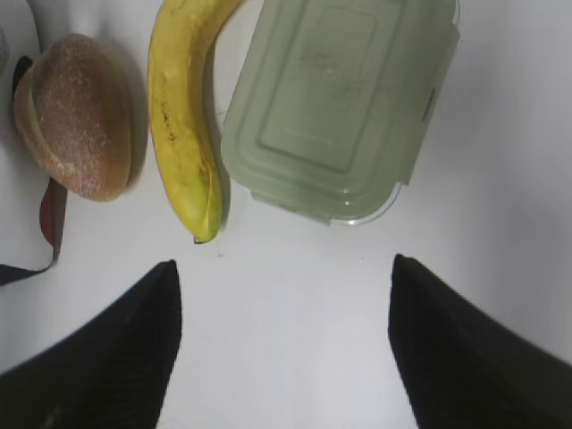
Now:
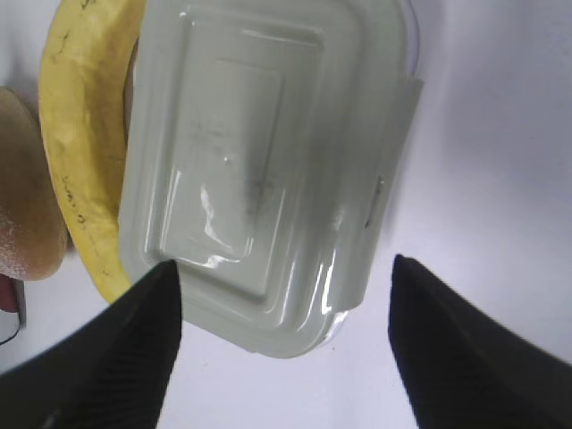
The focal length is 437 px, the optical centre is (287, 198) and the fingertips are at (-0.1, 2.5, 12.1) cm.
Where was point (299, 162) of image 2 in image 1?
[381, 74]
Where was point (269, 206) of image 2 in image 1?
[356, 105]
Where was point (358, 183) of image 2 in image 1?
[419, 91]
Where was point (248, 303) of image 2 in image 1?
[332, 174]
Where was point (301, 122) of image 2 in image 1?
[386, 48]
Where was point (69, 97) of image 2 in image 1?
[178, 43]
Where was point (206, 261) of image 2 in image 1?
[300, 147]
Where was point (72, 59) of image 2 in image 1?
[188, 14]
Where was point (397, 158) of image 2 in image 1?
[441, 81]
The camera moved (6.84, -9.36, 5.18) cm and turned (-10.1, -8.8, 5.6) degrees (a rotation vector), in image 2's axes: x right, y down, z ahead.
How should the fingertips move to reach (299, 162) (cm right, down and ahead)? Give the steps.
Match in image 1: (381, 74)
Lens distortion: small
With the camera's turn undone = (381, 74) rotated by (10.1, 8.8, -5.6) degrees = (446, -36)
Parallax in y = -36 − 162 = -198 px
Pixels from centre = -36 − 198 = -234 px
Depth = (focal length × move down − pixels from centre × move ahead) ÷ parallax = (437 × (-9.36) − (-234) × 5.18) ÷ (-198) = (-4090.32 − (-1212.12)) ÷ (-198) = -2878.2 ÷ (-198) = 14.5 cm
Right of the camera = (x − centre x) × depth ÷ focal length = (299 − 287) × 14.5 ÷ 437 = 0.4 cm
Down from the camera = (y − centre y) × depth ÷ focal length = (162 − 198) × 14.5 ÷ 437 = -1.2 cm
From the fingertips = (right, down, depth) − fingertips = (0.4, -1.2, 14.5) − (-0.1, 2.5, 12.1) = (0.5, -3.7, 2.4) cm
Between the fingers? no
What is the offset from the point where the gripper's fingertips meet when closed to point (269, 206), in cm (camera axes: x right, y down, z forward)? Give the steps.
Match in image 1: (356, 105)
Lens distortion: small
With the camera's turn undone = (356, 105) rotated by (10.1, 8.8, -5.6) degrees = (419, 5)
Parallax in y = 5 − 206 = -201 px
Pixels from centre = 5 − 198 = -193 px
Depth = (focal length × move down − pixels from centre × move ahead) ÷ parallax = (437 × (-9.36) − (-193) × 5.18) ÷ (-201) = (-4090.32 − (-999.74)) ÷ (-201) = -3090.58 ÷ (-201) = 15.4 cm
Right of the camera = (x − centre x) × depth ÷ focal length = (269 − 287) × 15.4 ÷ 437 = -0.6 cm
Down from the camera = (y − centre y) × depth ÷ focal length = (206 − 198) × 15.4 ÷ 437 = 0.3 cm
From the fingertips = (right, down, depth) − fingertips = (-0.6, 0.3, 15.4) − (-0.1, 2.5, 12.1) = (-0.5, -2.2, 3.3) cm
Between the fingers? no
